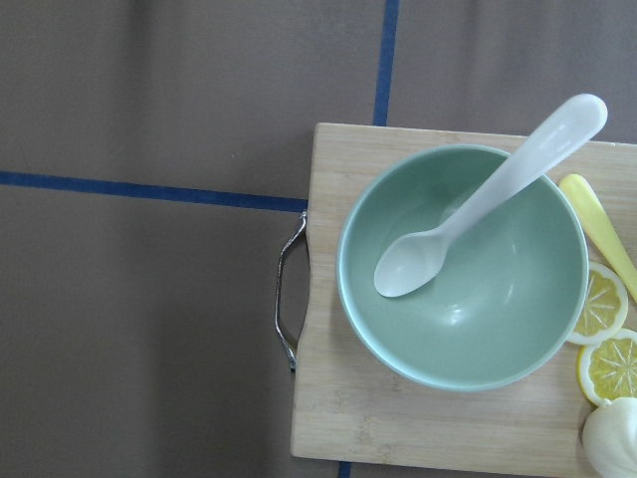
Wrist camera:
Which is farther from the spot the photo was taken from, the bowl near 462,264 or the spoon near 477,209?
the bowl

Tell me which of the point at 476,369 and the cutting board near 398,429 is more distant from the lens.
the cutting board near 398,429

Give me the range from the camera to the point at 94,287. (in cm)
34.4 cm

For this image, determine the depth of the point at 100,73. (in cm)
34.2 cm

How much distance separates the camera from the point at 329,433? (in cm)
32.6 cm

